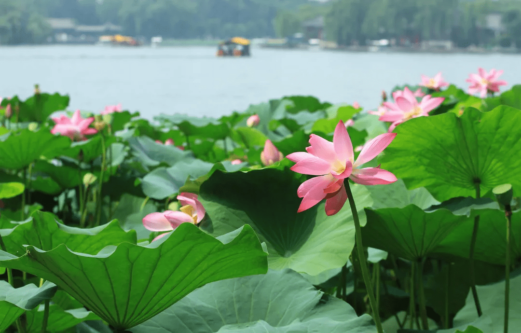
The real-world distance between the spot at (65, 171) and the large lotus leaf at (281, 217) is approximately 2 feet.
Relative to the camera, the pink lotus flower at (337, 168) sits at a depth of 5 feet.
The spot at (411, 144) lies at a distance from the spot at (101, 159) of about 3 feet.
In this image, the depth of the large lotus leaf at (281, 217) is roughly 6 feet.
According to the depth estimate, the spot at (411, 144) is 6 feet from the camera.
